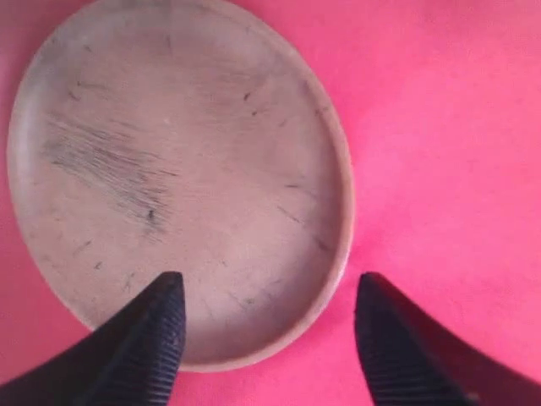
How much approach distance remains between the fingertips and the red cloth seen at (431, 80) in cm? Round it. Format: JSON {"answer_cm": 4}
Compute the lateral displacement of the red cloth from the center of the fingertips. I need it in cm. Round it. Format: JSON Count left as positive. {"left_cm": -5}
